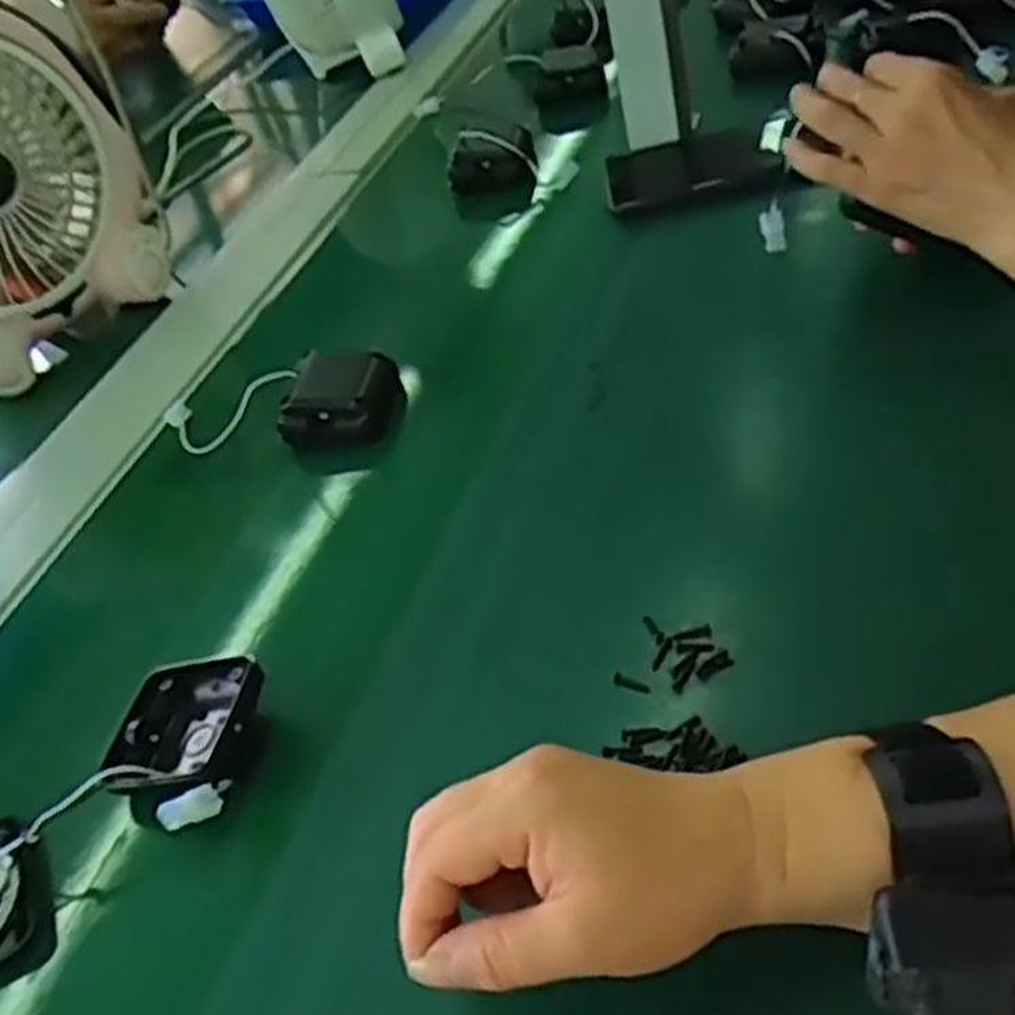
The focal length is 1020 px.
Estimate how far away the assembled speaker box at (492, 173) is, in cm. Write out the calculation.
Opposite edges: (482, 128), (482, 220)
Real size ≈ 7.6 cm
Apparent size = 220 - 128 = 92 px
Distance = focal length · real size / apparent size = 1020 · 7.6 / 92 = 84.3 cm
